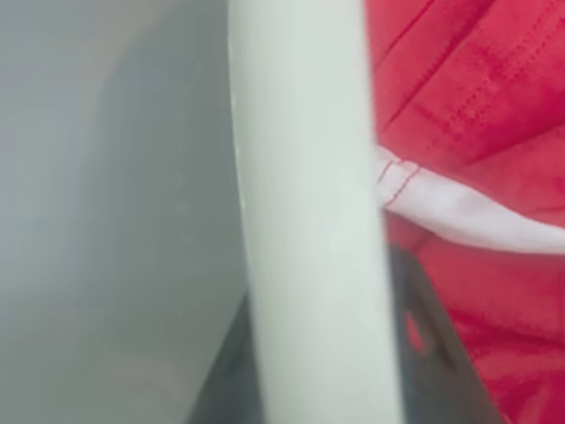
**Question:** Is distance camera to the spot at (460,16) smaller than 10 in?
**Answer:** Yep

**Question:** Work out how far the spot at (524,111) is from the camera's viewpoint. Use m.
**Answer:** 0.176 m

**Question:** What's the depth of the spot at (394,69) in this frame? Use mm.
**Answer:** 184 mm

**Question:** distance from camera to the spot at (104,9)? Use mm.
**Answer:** 234 mm

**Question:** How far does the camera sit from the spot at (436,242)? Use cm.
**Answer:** 17.6 cm

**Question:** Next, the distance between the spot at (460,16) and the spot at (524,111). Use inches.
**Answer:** 1.2 in

